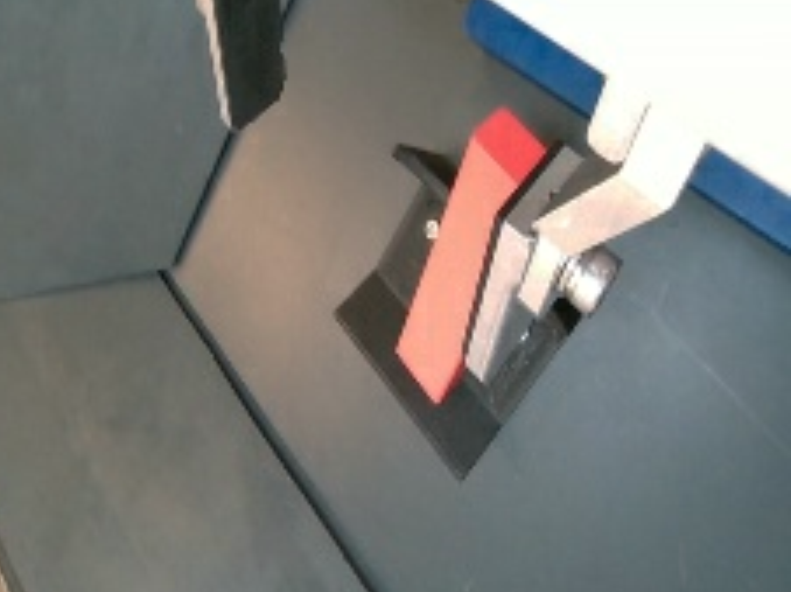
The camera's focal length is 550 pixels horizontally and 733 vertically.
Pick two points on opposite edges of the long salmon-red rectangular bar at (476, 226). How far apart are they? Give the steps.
Physical span ≈ 14.8 cm
Edges: (418, 379), (517, 121)
Span in the image = √((517 - 418)² + (379 - 121)²) = 276 px
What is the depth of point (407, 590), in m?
0.415
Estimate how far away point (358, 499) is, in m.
0.430
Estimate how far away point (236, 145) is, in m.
0.458
